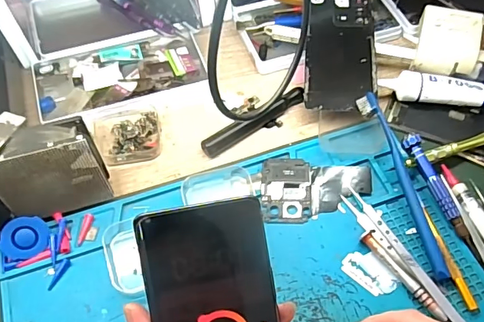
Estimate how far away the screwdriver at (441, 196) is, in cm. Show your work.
Opposite edges: (407, 135), (468, 244)
True size across the line of sight ≈ 11.2 cm
Size in the image = sqrt((468 - 407)^2 + (244 - 135)^2) = 125 px
Focal length ≈ 440 px
Distance from the camera = focal length * true size / size in the image = 440 * 11.2 / 125 = 39.4 cm
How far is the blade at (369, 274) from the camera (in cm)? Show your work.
Opposite edges: (347, 254), (393, 292)
True size across the line of sight ≈ 5.0 cm
Size in the image = sqrt((393 - 347)^2 + (292 - 254)^2) = 60 px
Distance from the camera = focal length * true size / size in the image = 440 * 5.0 / 60 = 36.7 cm
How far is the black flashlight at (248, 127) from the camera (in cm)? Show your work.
Opposite edges: (203, 152), (303, 95)
True size across the line of sight ≈ 11.7 cm
Size in the image = sqrt((303 - 203)^2 + (152 - 95)^2) = 115 px
Distance from the camera = focal length * true size / size in the image = 440 * 11.7 / 115 = 44.8 cm
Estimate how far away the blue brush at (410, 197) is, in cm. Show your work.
Opposite edges: (365, 96), (448, 280)
True size across the line of sight ≈ 18.1 cm
Size in the image = sqrt((448 - 365)^2 + (280 - 96)^2) = 202 px
Distance from the camera = focal length * true size / size in the image = 440 * 18.1 / 202 = 39.4 cm
